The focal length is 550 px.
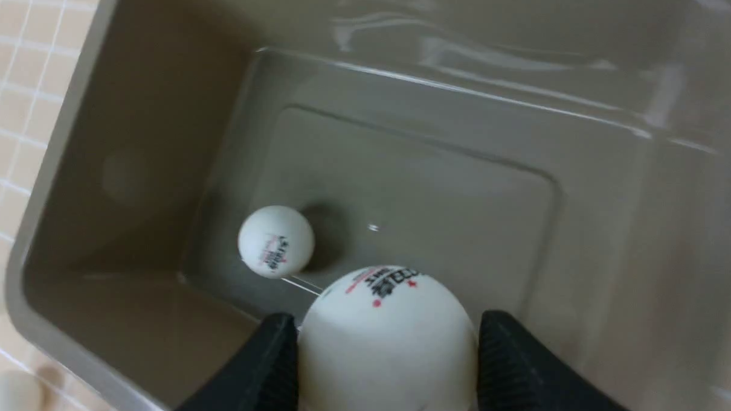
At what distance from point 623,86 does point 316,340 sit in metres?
0.207

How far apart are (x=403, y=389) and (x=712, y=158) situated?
0.203 metres

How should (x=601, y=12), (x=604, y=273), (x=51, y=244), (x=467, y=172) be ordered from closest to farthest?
1. (x=601, y=12)
2. (x=604, y=273)
3. (x=467, y=172)
4. (x=51, y=244)

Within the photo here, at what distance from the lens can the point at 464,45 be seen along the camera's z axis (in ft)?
0.909

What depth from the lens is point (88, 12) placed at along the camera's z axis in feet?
1.453

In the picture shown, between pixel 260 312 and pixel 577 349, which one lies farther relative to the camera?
pixel 260 312

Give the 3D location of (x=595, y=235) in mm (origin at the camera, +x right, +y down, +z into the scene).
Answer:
(105, 14, 251)

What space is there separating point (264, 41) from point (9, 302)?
0.208 m

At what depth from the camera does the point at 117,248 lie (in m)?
0.331

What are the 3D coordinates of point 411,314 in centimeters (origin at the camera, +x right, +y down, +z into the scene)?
(0.9, 2.1, 10.6)

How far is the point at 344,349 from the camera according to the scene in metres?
0.104

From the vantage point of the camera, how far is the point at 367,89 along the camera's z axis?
1.036ft

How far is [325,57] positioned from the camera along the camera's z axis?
33.2cm

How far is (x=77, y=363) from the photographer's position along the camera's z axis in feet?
0.847

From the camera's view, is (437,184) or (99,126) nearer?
(437,184)

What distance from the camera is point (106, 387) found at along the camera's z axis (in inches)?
9.72

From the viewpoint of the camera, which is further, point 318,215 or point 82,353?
point 318,215

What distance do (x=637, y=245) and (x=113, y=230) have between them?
0.283m

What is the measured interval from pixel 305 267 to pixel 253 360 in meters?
0.223

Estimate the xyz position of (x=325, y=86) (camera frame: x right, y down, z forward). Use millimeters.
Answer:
(-24, -72, 329)

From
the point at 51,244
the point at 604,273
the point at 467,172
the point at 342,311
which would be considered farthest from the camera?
the point at 51,244

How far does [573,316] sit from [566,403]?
7.25 inches

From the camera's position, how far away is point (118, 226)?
0.329 m
